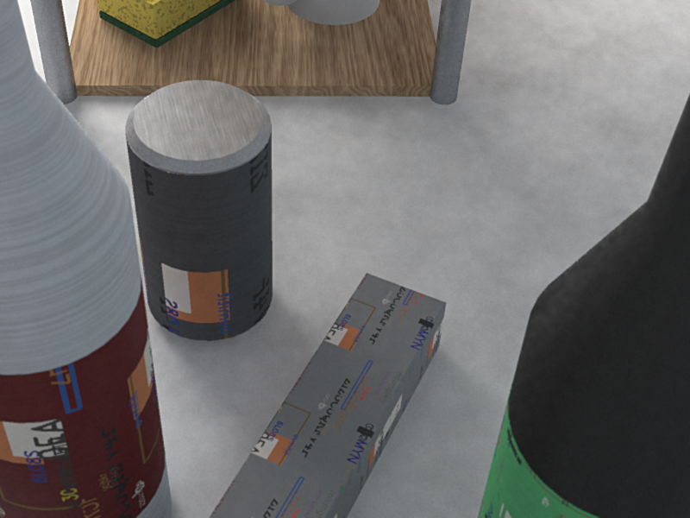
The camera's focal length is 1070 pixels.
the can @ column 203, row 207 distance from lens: 47.7 centimeters
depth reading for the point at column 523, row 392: 32.0 centimeters
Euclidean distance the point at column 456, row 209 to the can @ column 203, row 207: 19.8 centimeters
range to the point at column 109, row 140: 65.7 centimeters
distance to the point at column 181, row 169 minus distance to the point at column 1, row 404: 10.8 centimeters
